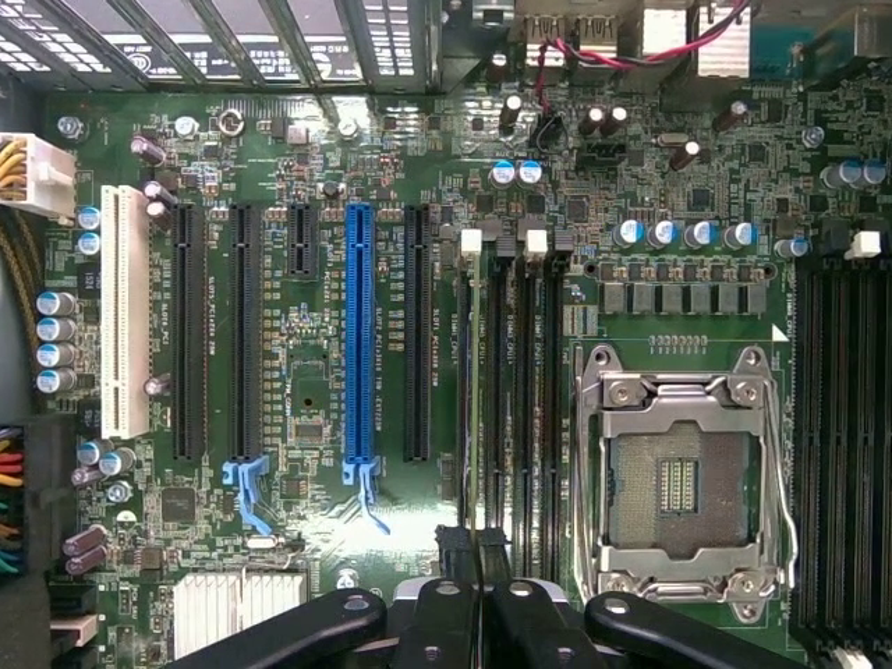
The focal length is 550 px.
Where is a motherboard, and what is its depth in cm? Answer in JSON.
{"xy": [404, 319], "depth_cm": 19.7}
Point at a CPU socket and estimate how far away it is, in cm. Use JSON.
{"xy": [676, 463], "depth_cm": 19.9}
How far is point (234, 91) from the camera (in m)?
0.20
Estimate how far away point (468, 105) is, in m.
0.20
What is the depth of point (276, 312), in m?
0.20
